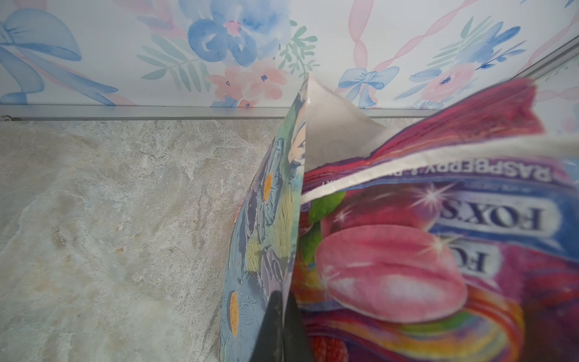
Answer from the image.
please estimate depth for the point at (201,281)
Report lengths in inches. It's roughly 11.8 inches from the lens.
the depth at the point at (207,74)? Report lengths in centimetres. Approximately 34.8 centimetres.
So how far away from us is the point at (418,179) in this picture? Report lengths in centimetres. Close to 7.8 centimetres.
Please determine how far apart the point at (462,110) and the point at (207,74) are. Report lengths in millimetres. That's roughly 369 millimetres.
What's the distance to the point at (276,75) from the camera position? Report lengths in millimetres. 386 millimetres from the camera.
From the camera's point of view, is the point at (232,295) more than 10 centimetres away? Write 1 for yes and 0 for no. 1
